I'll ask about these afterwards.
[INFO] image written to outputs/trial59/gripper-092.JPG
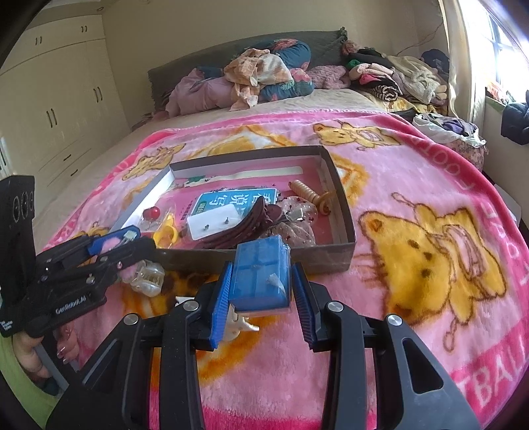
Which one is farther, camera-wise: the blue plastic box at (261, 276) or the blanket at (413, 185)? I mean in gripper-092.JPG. blanket
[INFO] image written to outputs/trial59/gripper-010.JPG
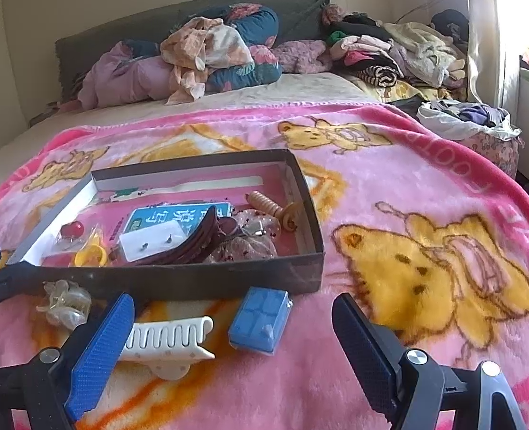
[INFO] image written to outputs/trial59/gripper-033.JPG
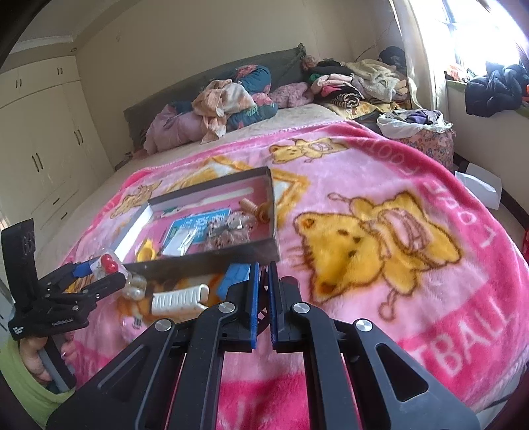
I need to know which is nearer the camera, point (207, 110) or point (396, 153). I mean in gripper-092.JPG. point (396, 153)
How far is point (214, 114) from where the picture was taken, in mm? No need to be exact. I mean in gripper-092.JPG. 1044
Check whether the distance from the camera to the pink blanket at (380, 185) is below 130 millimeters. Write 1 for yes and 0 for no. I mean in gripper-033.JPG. 0
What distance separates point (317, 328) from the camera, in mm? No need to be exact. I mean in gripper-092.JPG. 69
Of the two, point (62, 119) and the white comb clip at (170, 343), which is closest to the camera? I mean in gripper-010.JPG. white comb clip at (170, 343)
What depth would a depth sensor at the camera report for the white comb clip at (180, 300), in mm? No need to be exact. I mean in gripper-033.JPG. 194
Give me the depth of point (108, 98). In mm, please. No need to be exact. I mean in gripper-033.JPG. 1806
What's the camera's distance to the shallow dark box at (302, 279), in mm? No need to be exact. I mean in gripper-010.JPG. 214
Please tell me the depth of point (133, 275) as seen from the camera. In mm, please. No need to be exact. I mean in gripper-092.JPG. 176
